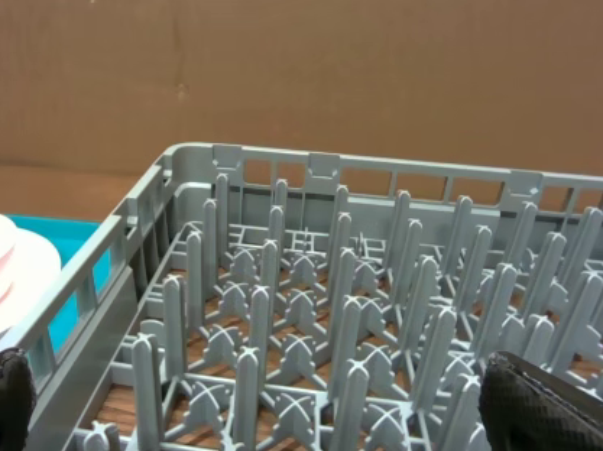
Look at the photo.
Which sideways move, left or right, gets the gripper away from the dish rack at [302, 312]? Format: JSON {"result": "left"}
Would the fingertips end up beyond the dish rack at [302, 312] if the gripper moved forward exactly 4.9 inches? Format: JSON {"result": false}
